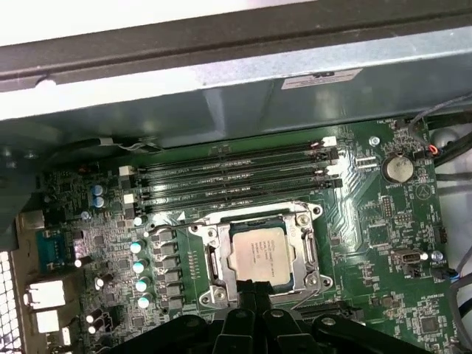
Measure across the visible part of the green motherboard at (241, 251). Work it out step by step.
True size ≈ 30.3 cm
Edge pixels: (42, 270), (444, 233)
Size in pixels = √((444 - 42)² + (270 - 233)²) = 404 px
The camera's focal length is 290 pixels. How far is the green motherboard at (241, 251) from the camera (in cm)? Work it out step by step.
Depth = focal length × true size / size in pixels = 290 × 30.3 / 404 = 21.8 cm
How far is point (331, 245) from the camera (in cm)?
22.4
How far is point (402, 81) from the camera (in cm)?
13.7
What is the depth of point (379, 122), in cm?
22.5
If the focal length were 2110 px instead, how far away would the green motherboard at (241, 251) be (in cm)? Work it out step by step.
Depth = focal length × true size / size in pixels = 2110 × 30.3 / 404 = 158.2 cm
